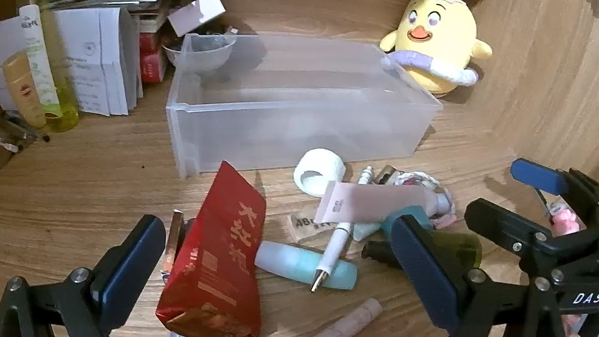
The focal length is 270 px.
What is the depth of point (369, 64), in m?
0.367
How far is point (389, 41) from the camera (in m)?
0.456
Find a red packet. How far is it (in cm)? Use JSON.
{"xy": [208, 302], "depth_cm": 10.9}
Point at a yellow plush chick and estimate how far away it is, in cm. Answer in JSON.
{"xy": [434, 44], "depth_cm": 34.5}
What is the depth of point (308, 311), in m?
0.153
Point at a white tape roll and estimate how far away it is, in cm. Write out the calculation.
Location: (319, 168)
Opposite edges: (298, 187), (337, 155)
Size in the image = sqrt((337 - 298)^2 + (187 - 155)^2) = 50 px
Physical size: about 4.2 cm
Depth = focal length * physical size / size in the image = 270 * 4.2 / 50 = 22.7 cm
